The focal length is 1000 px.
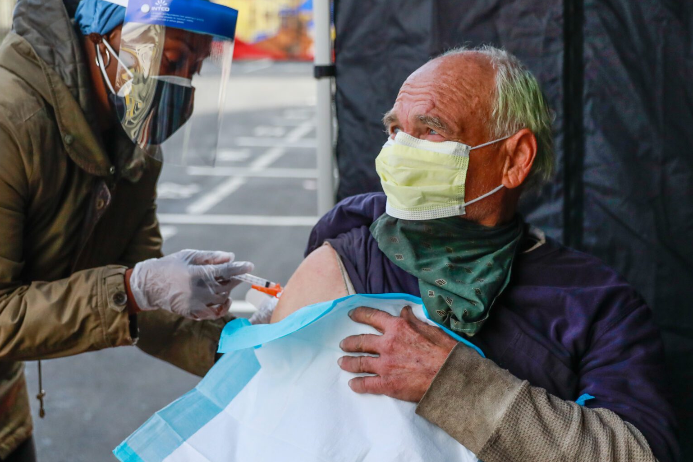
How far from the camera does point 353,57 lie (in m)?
2.75

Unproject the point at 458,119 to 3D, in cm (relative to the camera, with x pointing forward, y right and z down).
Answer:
(178, 19, -19)

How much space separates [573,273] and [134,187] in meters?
1.11

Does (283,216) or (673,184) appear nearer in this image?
(673,184)

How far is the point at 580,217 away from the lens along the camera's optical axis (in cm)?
271

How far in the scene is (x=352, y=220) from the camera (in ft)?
6.50

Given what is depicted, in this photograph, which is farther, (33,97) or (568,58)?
(568,58)

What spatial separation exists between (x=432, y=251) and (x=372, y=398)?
1.01 ft

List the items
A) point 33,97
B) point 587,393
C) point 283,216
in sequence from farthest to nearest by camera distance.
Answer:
point 283,216 > point 33,97 > point 587,393

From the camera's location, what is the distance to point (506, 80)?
1.80 meters

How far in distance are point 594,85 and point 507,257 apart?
1.03 metres

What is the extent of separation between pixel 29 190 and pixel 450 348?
0.93m

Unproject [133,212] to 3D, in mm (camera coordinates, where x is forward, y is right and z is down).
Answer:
(2451, -525, -47)

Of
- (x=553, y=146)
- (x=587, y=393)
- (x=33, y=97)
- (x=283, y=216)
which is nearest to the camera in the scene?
(x=587, y=393)

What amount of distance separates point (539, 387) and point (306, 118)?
1571cm

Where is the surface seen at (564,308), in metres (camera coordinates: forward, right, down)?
(1.74, 0.37, 0.13)

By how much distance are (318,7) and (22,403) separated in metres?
1.30

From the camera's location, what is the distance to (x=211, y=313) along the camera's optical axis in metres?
2.07

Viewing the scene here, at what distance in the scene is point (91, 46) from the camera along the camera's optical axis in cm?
213

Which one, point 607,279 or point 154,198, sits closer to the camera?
point 607,279

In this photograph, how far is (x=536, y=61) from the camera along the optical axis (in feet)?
8.66

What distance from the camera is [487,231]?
1.79 meters

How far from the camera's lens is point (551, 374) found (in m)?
1.70
